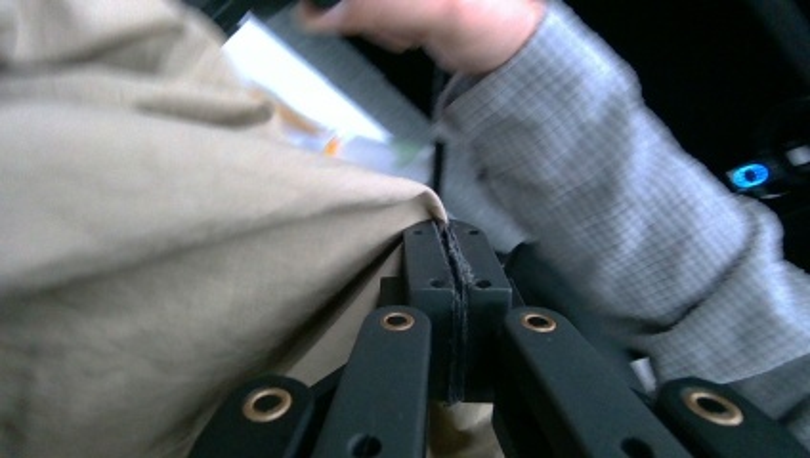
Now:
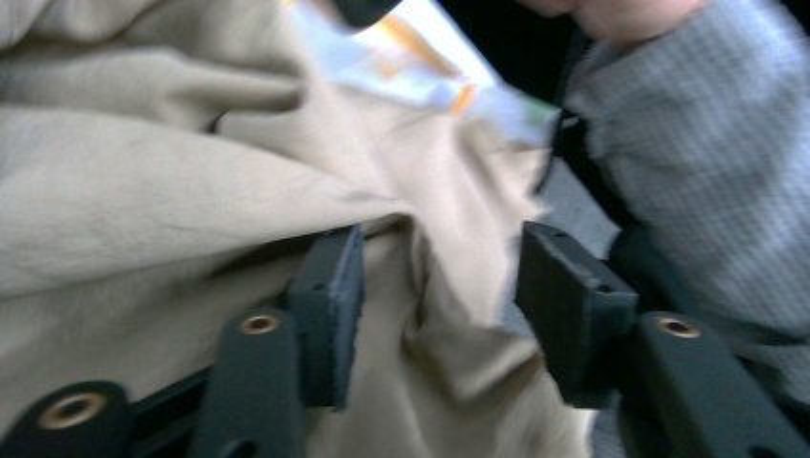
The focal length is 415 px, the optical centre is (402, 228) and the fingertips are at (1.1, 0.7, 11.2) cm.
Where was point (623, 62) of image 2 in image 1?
[472, 92]
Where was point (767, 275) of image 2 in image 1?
[630, 274]
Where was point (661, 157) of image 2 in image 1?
[524, 178]
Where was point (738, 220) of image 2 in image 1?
[597, 229]
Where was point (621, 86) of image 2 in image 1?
[476, 115]
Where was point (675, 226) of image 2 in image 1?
[549, 239]
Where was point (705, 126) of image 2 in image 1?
[555, 147]
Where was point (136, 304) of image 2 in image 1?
out of view
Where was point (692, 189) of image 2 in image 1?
[555, 205]
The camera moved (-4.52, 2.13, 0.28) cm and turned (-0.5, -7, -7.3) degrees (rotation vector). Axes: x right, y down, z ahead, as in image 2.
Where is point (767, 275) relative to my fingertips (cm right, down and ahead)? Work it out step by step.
Same point in image 1: (630, 274)
Lens distortion: small
With the camera's turn undone = (630, 274) rotated by (0.5, 7, 7.3) degrees = (692, 308)
Disparity in x = 692 - 767 = -75 px
Pixels from centre = 692 - 402 = 290 px
Depth = (focal length × move right - pixels from centre × move ahead) / disparity = (415 × (-4.52) - 290 × 0.28) / (-75) = (-1875.8 - 81.2) / (-75) = -1957 / (-75) = 26.1 cm
Right of the camera ≈ 23.2 cm
Down from the camera ≈ 3.0 cm
Offset = (right, down, depth) - fingertips = (23.2, 3.0, 26.1) - (1.1, 0.7, 11.2) = (22.1, 2.3, 14.9) cm
Between the fingers? no
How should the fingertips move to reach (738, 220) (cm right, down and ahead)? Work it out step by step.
Same point in image 1: (597, 229)
Lens distortion: small
With the camera's turn undone = (597, 229) rotated by (0.5, 7, 7.3) degrees = (661, 255)
Disparity in x = 661 - 738 = -77 px
Pixels from centre = 661 - 402 = 259 px
Depth = (focal length × move right - pixels from centre × move ahead) / disparity = (415 × (-4.52) - 259 × 0.28) / (-77) = (-1875.8 - 72.52) / (-77) = -1948.32 / (-77) = 25.3 cm
Right of the camera ≈ 20.7 cm
Down from the camera ≈ -0.5 cm
Offset = (right, down, depth) - fingertips = (20.7, -0.5, 25.3) - (1.1, 0.7, 11.2) = (19.6, -1.2, 14.1) cm
Between the fingers? no
